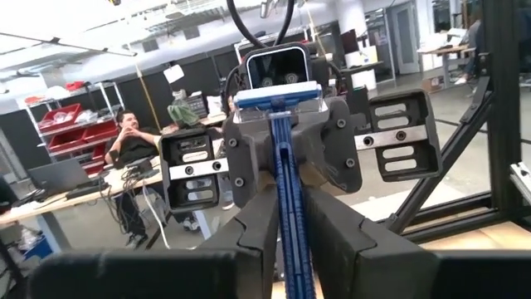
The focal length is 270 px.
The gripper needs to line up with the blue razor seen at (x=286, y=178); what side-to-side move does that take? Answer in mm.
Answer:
3 mm to the left
